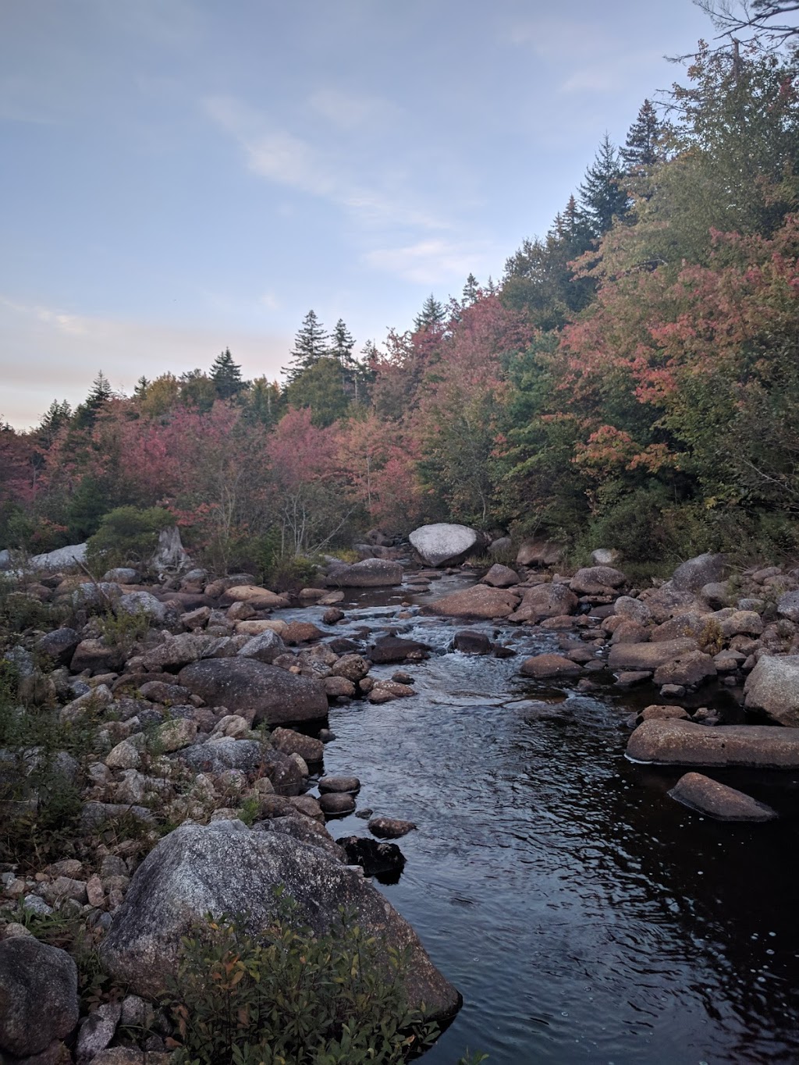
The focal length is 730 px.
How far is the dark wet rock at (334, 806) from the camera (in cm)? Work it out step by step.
Opposite edges: (319, 804), (355, 804)
Real size ≈ 36.4 cm
Size in pixels = 355 − 319 = 36 px
Distance from the camera = focal length × real size ÷ size in pixels = 730 × 36.4 ÷ 36 = 738.1 cm
